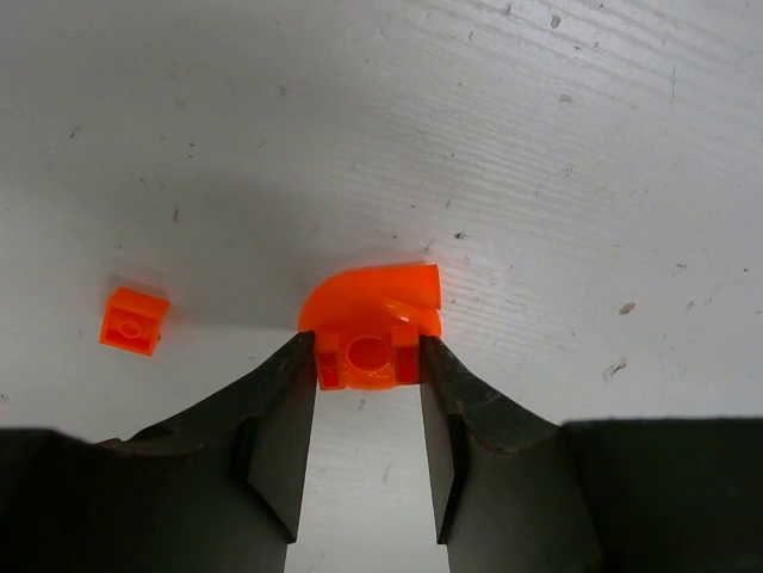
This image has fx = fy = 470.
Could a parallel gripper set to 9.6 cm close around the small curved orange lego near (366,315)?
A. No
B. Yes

B.

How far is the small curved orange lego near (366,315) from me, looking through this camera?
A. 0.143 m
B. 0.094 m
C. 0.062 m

A.

